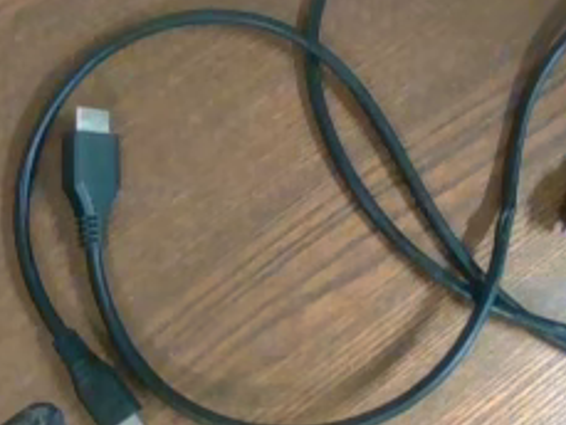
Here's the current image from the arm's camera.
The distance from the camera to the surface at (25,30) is 32.1 centimeters.
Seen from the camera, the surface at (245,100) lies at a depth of 32.2 centimeters.
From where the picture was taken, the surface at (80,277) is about 30.5 centimeters away.
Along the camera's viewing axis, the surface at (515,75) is 33.2 centimeters out.
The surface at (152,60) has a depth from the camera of 32.3 centimeters.
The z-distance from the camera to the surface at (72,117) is 31.6 centimeters.
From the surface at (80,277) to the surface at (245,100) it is 9.3 centimeters.
